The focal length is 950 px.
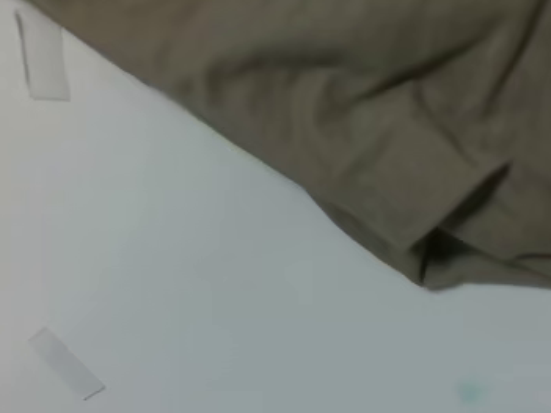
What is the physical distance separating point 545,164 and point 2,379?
0.672ft

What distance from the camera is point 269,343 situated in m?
0.330

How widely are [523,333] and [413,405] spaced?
0.045 m

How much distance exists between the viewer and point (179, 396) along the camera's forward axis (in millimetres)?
339

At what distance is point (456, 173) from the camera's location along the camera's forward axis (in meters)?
0.277

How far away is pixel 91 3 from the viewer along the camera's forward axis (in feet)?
0.980

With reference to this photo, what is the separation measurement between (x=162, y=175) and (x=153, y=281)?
0.123 feet

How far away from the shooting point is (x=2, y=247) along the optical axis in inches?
13.32

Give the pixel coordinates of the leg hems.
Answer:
(470, 95)

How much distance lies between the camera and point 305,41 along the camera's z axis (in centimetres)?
27.2

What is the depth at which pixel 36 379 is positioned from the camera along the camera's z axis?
34.5 cm

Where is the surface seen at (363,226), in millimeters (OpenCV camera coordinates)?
(28, 6, 306)

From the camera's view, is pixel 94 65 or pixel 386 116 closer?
pixel 386 116

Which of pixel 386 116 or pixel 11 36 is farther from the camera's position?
pixel 11 36

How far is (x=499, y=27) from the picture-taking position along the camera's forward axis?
255 millimetres

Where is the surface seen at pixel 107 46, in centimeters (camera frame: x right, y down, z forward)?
(-5.1, -4.9, 30.1)

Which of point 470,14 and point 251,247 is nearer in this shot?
point 470,14

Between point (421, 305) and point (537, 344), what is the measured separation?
0.041 meters
